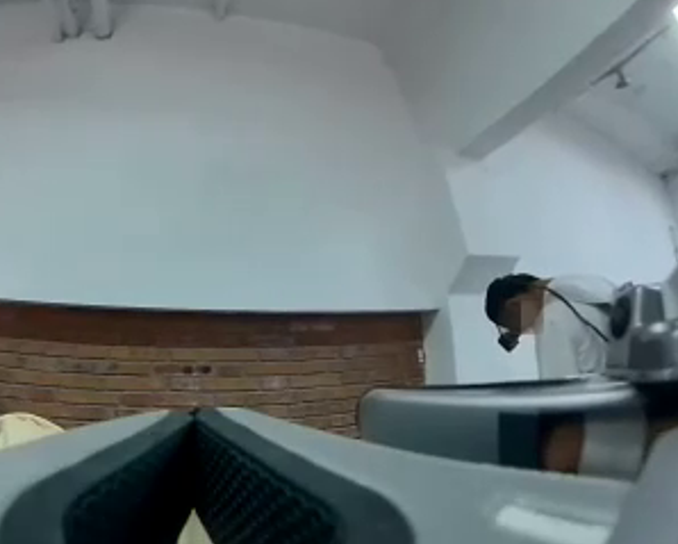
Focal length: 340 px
In terms of distance to the camera, which is greater: the spot at pixel (374,419) or the spot at pixel (217,374)? Format: JSON
Answer:
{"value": "spot at pixel (217,374)"}
In terms of distance to the camera, which is greater: the spot at pixel (39,78) or the spot at pixel (419,356)? Format: JSON
Answer:
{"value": "spot at pixel (419,356)"}
In terms of distance to the camera, which is greater: the spot at pixel (83,406) or the spot at pixel (408,226)? Format: JSON
Answer:
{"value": "spot at pixel (408,226)"}
